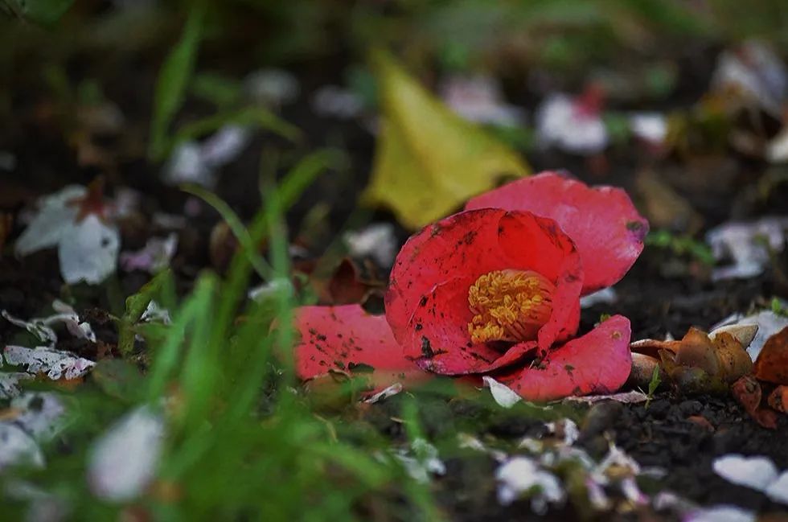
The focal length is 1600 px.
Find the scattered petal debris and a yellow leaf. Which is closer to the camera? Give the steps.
Scattered petal debris: at (75, 233), depth ~ 41.5 cm
Yellow leaf: at (429, 153), depth ~ 49.8 cm
Comparison: 41.5 < 49.8
Answer: scattered petal debris
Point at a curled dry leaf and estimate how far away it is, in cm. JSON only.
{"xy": [701, 359], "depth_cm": 34.5}
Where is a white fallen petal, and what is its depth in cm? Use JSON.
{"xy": [126, 456], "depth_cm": 28.5}
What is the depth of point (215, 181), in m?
0.511
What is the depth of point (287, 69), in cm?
60.3
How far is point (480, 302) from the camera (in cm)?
34.8
